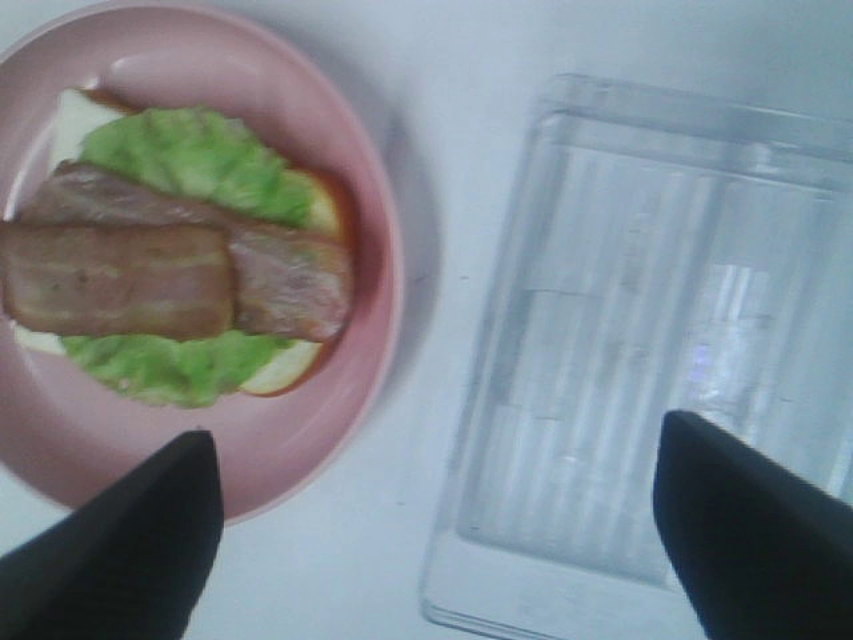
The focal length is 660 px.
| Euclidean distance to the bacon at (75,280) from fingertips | 187mm |
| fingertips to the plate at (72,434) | 234mm |
